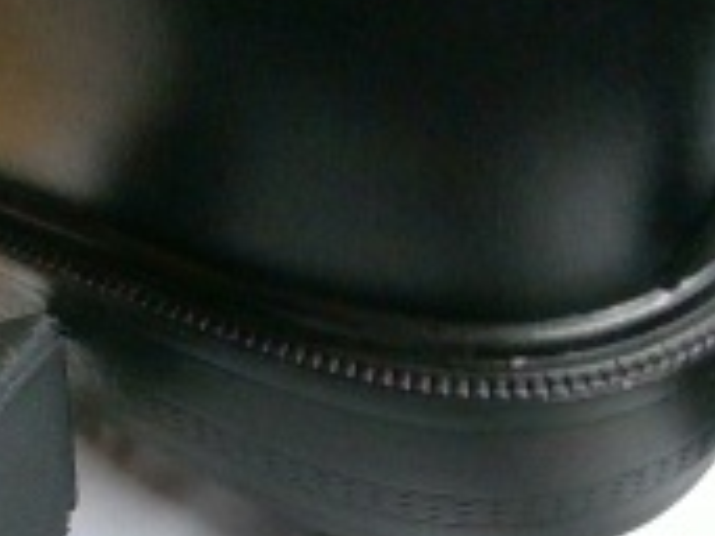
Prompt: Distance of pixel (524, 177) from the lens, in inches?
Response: about 3.0 inches

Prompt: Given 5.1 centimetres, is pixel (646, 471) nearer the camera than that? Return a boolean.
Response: false

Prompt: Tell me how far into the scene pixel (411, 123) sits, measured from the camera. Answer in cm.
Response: about 7.5 centimetres

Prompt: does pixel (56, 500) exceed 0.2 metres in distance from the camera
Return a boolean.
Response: false

